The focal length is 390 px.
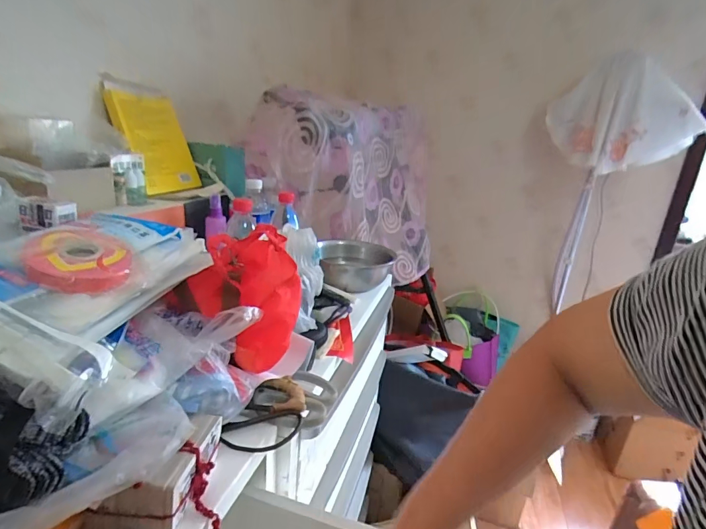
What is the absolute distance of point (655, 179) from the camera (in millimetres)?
1469

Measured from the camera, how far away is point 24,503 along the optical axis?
9.75 inches

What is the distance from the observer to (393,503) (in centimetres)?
116.7

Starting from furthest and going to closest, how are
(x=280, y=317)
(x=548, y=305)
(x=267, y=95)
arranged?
(x=548, y=305), (x=267, y=95), (x=280, y=317)

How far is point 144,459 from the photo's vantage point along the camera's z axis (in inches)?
11.43

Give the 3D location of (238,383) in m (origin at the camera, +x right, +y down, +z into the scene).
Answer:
(-0.118, 0.123, 0.406)

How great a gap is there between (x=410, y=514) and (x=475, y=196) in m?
1.554

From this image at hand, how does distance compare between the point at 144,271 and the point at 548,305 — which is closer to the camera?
the point at 144,271

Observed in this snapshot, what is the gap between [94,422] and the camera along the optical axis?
300mm

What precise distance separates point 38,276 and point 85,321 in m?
0.050

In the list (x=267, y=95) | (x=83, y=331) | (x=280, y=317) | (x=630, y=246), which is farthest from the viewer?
(x=630, y=246)

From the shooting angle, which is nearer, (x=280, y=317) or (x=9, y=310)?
(x=9, y=310)

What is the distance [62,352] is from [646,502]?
1179 mm

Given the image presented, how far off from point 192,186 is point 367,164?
0.433m

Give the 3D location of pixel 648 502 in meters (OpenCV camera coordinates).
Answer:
(0.673, 0.544, 0.897)

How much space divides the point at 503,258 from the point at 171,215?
160.4 centimetres

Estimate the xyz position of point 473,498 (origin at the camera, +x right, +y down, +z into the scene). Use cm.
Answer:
(10.7, 20.7, 34.8)

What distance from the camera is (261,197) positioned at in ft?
2.702

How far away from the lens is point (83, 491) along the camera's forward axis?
264mm

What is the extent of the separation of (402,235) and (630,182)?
0.929m

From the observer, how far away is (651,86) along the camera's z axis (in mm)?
1299

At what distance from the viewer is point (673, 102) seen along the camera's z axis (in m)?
1.260

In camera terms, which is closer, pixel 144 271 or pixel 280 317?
pixel 144 271
